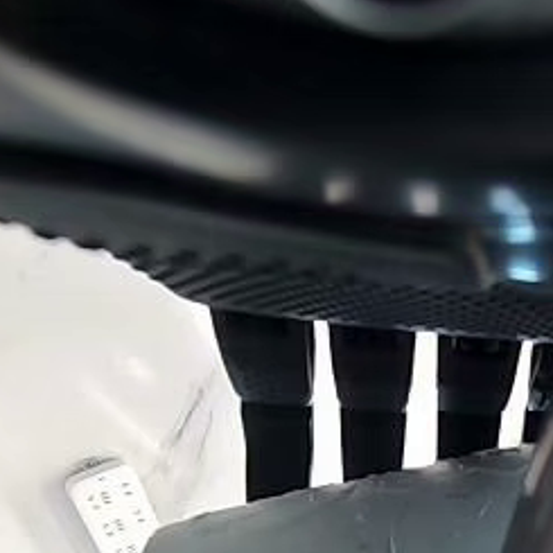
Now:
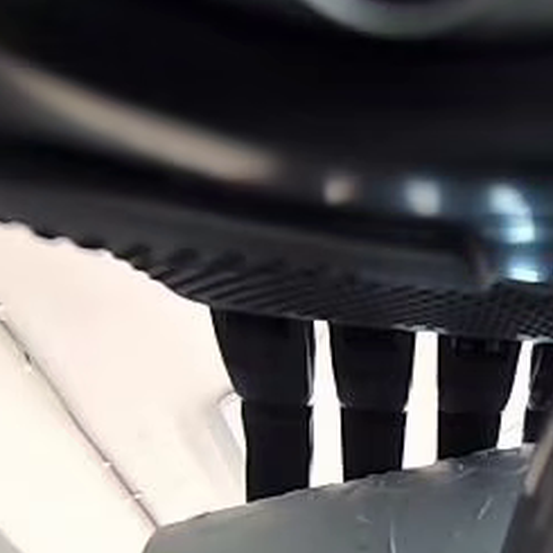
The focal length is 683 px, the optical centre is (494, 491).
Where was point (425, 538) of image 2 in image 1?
moved
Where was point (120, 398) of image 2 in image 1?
out of view
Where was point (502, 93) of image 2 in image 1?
on the gripper
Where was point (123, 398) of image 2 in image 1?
out of view
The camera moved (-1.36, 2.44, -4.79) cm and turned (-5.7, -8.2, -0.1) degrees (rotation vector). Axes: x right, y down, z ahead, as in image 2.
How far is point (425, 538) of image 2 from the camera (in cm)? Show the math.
Match in image 1: it moved, so can't triangulate
Depth by eye ≈ 10.1 cm
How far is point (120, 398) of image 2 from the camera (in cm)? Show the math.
Match in image 1: out of view, so can't triangulate
Depth by eye ≈ 77.9 cm
